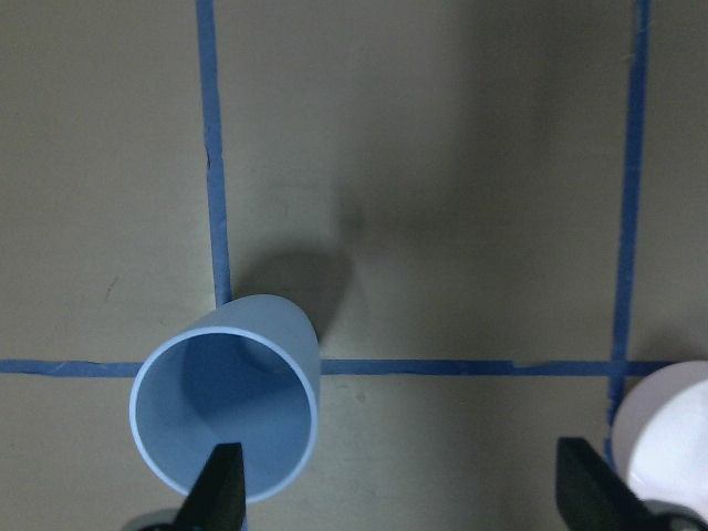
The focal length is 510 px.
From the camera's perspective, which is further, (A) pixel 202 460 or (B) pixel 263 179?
(B) pixel 263 179

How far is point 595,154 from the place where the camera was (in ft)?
0.949

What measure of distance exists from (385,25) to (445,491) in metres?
0.284

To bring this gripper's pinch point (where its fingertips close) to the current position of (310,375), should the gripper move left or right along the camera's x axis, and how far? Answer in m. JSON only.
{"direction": "left", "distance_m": 0.033}

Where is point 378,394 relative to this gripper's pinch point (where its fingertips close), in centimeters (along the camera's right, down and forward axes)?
(0.1, 2.2, 15.9)

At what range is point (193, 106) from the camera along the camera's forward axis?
29.0 centimetres

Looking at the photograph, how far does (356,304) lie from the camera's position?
1.015ft

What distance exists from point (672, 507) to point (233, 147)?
323 mm

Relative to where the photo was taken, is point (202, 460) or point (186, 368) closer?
point (202, 460)

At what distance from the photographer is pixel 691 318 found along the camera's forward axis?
305 mm

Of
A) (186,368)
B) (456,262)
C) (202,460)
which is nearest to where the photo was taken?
(202,460)

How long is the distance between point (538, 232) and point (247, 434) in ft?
0.644

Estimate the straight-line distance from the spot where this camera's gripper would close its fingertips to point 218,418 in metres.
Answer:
0.142

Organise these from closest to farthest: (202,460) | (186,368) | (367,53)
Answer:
(202,460) → (186,368) → (367,53)

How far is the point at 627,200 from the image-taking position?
29.4 centimetres

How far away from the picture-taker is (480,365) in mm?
315

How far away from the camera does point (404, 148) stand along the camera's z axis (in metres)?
0.291

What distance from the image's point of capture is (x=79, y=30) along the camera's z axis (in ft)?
0.925

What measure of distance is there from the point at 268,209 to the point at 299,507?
19.5cm

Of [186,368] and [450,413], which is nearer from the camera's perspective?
[186,368]

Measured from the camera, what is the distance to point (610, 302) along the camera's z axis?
305mm

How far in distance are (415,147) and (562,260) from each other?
109mm

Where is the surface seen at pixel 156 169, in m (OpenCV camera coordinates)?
(-0.116, -0.057, 0.297)

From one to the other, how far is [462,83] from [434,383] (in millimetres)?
177

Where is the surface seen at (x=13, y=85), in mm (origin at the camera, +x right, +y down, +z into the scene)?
(-194, -103, 288)

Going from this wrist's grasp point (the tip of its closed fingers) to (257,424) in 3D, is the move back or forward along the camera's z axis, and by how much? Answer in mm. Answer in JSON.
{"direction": "forward", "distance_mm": 111}

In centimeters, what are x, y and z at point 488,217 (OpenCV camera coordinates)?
(7.6, -2.9, 29.8)
